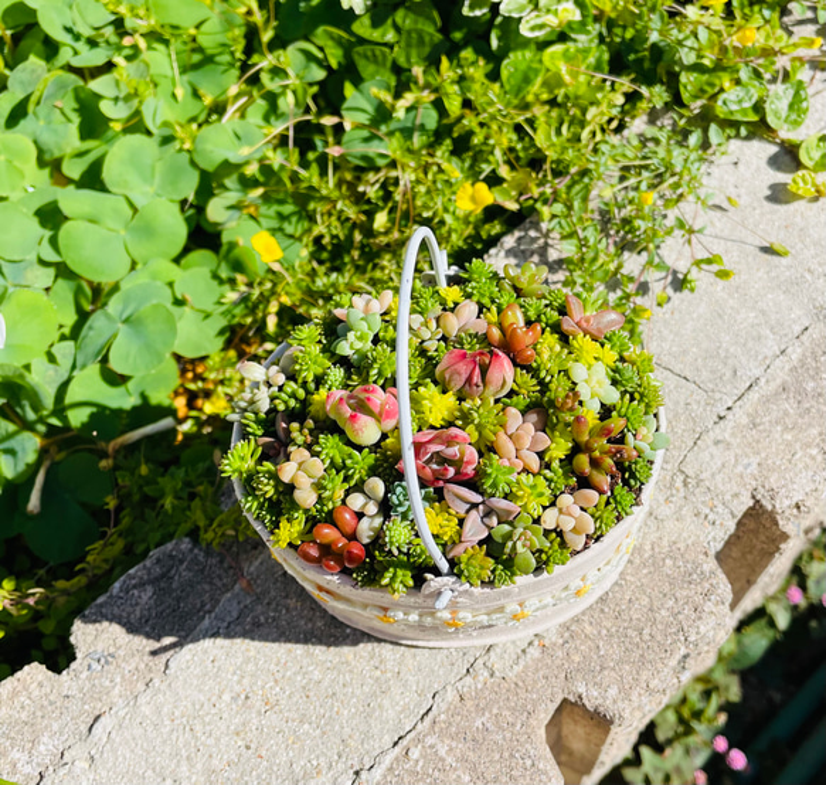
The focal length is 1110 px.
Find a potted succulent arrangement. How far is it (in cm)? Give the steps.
Location: (452, 455)
Endpoints: (235, 481), (660, 430)
Size in pixels = √((660 - 235)² + (481 - 430)²) = 428 px
Real size ≈ 18.1 cm
Distance = focal length × real size / size in pixels = 1110 × 18.1 / 428 = 46.9 cm
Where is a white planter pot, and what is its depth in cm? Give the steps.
Location: (483, 601)
Endpoints: (322, 605), (619, 571)
Size in pixels = √((619 - 322)² + (605 - 571)²) = 299 px
Real size ≈ 12.9 cm
Distance = focal length × real size / size in pixels = 1110 × 12.9 / 299 = 47.9 cm
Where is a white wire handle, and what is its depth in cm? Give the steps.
Location: (404, 380)
Endpoints: (415, 233), (441, 573)
Size in pixels = √((441 - 415)² + (573 - 233)²) = 341 px
Real size ≈ 12.8 cm
Distance = focal length × real size / size in pixels = 1110 × 12.8 / 341 = 41.7 cm
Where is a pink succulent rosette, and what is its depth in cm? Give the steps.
Location: (444, 456)
Endpoints: (398, 462), (478, 455)
Size in pixels = √((478 - 398)² + (462 - 455)²) = 80 px
Real size ≈ 3.3 cm
Distance = focal length × real size / size in pixels = 1110 × 3.3 / 80 = 45.8 cm
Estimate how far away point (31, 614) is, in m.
0.619
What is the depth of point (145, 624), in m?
0.573
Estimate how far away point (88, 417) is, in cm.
62.5
